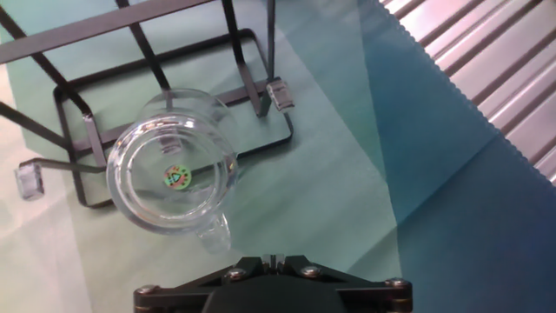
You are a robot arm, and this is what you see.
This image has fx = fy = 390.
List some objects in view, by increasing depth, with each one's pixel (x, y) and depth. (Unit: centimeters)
clear glass mug: [174, 170]; 22.3 cm
black metal rack: [89, 155]; 36.5 cm

